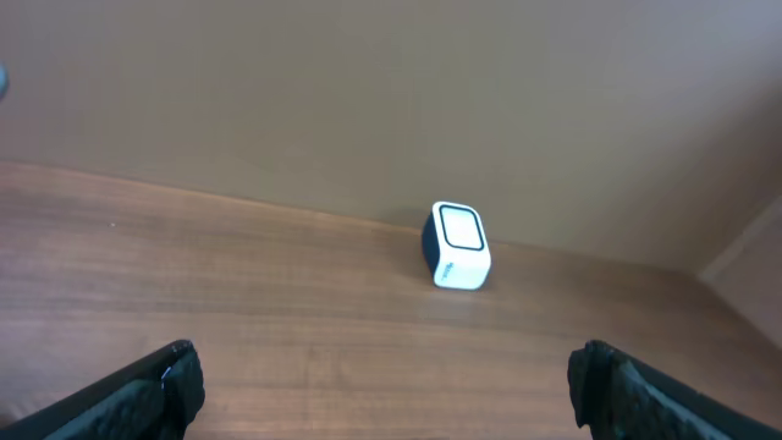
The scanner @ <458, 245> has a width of 10.4 centimetres.
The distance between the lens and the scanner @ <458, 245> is 61.5 centimetres.
